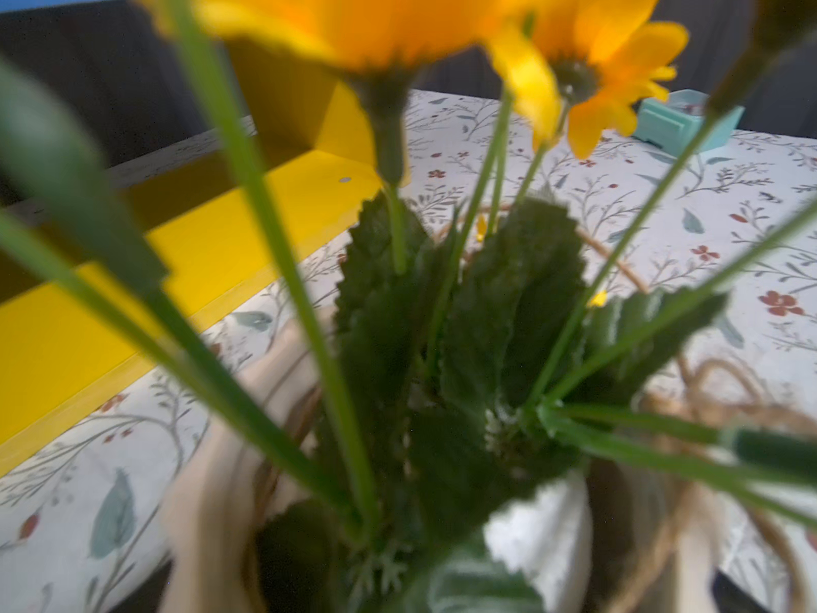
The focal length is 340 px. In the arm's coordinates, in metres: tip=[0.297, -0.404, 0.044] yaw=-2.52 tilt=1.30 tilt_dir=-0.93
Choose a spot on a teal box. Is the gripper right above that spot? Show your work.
Teal box: pixel (669, 122)
Where the gripper would land: (441, 539)
Offset right in the image ≈ 0.206 m
Offset up in the image ≈ 0.289 m
Image right, in the arm's axes = (cos(yaw), sin(yaw)) = (cos(-2.52), sin(-2.52)) = (-0.813, -0.582)
Image up, in the arm's axes = (-sin(yaw), cos(yaw)) = (0.582, -0.813)
Move = offset right × image right + offset up × image up = 0.206 × (-0.813, -0.582) + 0.289 × (0.582, -0.813) = (0.001, -0.355) m
New position = tip + move = (0.297, -0.404) + (0.001, -0.355) = (0.298, -0.759) m
Length of the move = √(0.001² + (-0.355)²) = 0.355 m
Lined up (within 0.02 m)? 0.355 ≥ 0.02, so no
